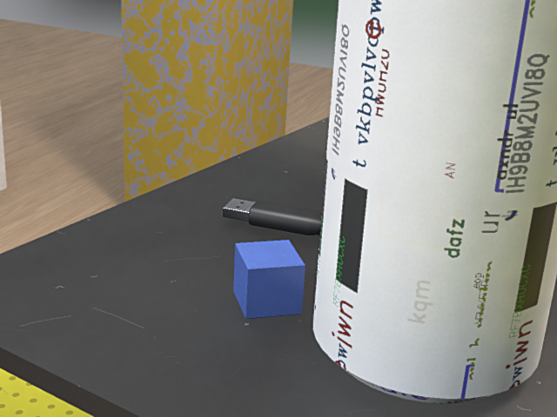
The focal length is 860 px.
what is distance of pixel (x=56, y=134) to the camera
360.7 centimetres

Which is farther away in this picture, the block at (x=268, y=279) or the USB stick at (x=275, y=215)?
the USB stick

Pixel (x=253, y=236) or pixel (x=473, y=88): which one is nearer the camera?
pixel (x=473, y=88)

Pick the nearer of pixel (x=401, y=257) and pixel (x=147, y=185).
pixel (x=401, y=257)

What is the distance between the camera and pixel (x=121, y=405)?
24.6 centimetres

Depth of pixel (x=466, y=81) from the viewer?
21.1 centimetres

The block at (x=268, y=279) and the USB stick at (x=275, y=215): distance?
7.3 centimetres

